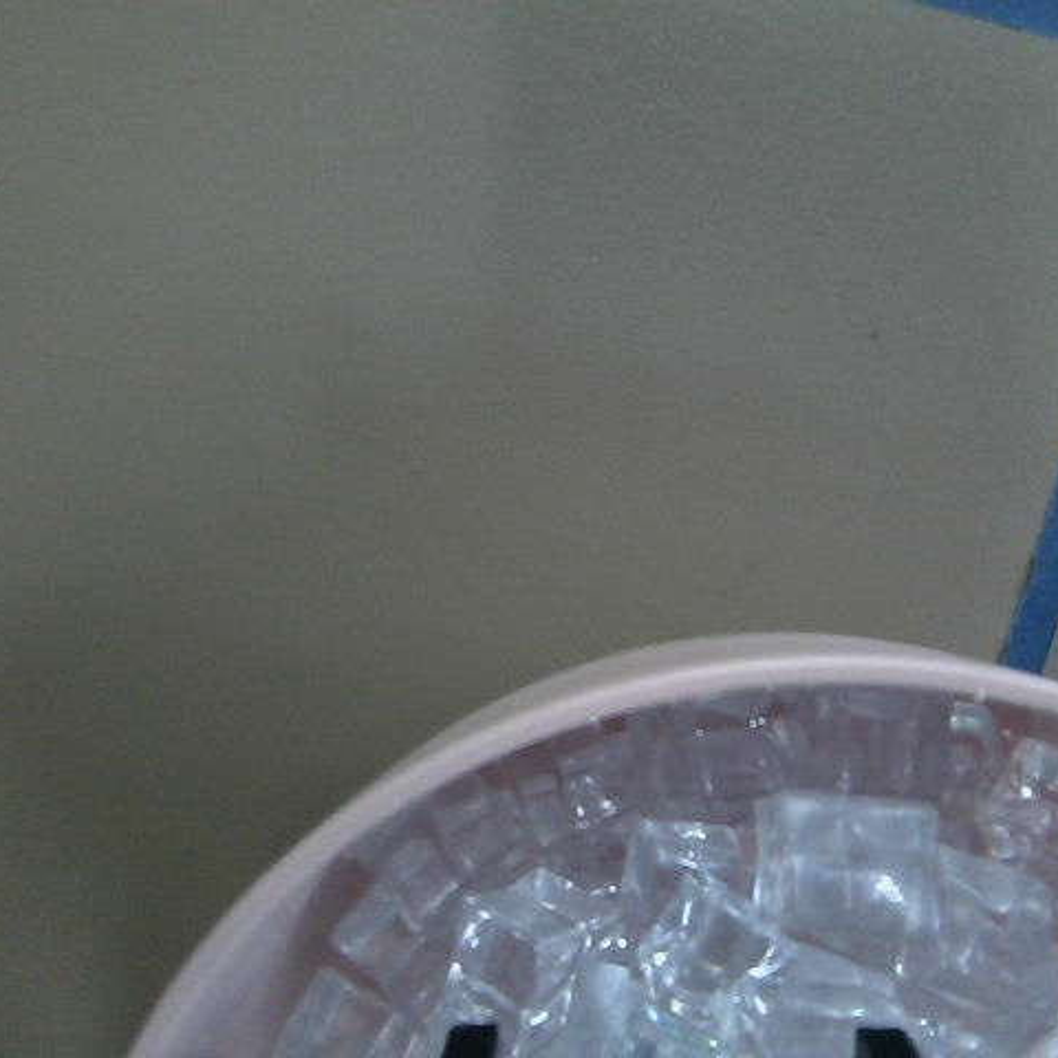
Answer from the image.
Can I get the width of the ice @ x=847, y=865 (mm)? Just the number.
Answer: 29
